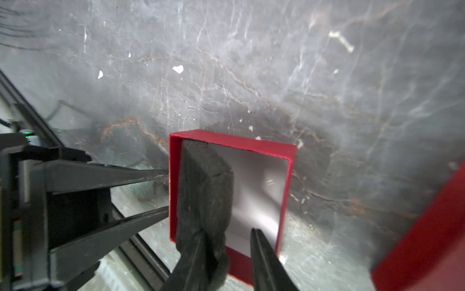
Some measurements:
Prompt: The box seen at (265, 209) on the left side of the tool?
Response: no

